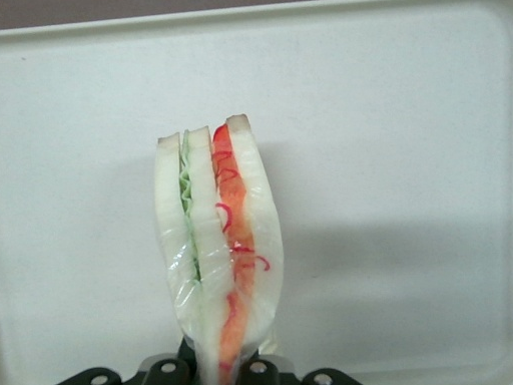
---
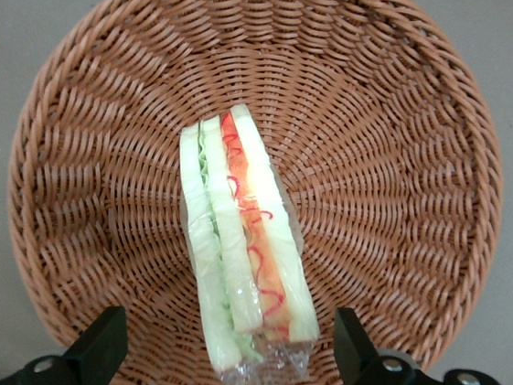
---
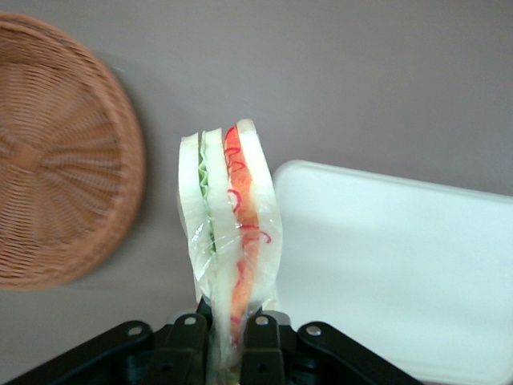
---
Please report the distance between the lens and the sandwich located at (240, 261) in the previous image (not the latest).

162 millimeters

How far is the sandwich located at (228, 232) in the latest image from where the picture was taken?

147 millimeters

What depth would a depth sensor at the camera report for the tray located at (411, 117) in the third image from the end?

255 millimeters

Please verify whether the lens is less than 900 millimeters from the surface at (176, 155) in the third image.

yes

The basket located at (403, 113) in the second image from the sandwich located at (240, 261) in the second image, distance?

158 millimeters

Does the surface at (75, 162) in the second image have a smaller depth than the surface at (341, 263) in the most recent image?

yes

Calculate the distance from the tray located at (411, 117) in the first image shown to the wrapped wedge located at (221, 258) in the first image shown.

176 millimeters

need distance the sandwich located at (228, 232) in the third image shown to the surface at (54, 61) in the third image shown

336 millimeters

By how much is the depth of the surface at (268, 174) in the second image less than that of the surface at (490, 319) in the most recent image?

234 millimeters

